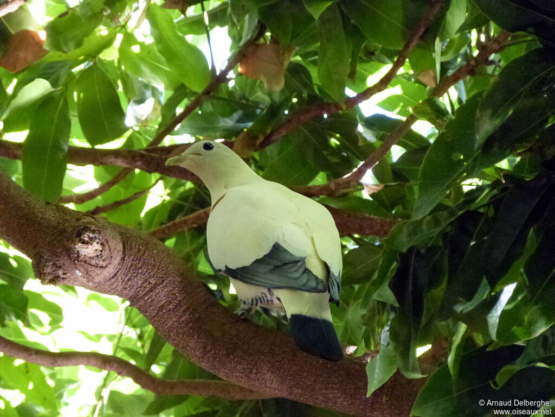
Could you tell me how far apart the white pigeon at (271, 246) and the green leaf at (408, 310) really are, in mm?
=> 195 mm
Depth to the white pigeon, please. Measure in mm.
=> 1151 mm
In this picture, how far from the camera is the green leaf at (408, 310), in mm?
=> 1160 mm
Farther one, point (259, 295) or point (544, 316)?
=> Point (259, 295)
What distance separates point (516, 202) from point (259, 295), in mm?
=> 367 mm
